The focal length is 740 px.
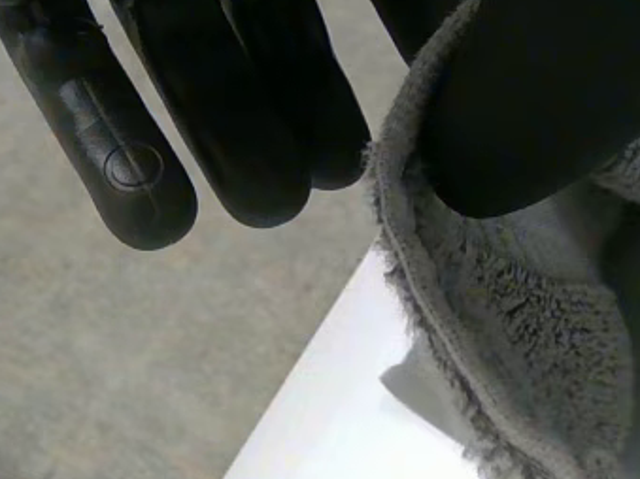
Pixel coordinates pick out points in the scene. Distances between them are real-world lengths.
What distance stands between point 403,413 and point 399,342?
75 mm

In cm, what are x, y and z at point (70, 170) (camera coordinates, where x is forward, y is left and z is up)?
(63.5, 21.1, 5.9)

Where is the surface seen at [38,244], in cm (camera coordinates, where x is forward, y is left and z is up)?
(63.9, 23.9, -0.4)

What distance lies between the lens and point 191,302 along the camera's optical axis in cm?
66.8

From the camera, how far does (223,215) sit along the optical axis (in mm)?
663

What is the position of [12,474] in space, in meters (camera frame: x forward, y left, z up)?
(0.661, 0.271, -0.207)

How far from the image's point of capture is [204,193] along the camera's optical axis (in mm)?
657

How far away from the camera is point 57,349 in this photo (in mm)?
654

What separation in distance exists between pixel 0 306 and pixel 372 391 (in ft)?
1.136

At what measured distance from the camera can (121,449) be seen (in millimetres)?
675

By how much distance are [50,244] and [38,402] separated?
0.462 feet

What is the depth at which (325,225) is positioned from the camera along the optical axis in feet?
2.231

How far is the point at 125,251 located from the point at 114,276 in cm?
2.4

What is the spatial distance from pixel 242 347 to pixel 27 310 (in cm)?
18.8

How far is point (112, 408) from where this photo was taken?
26.33 inches

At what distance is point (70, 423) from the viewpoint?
0.664 metres

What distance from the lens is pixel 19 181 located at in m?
0.630
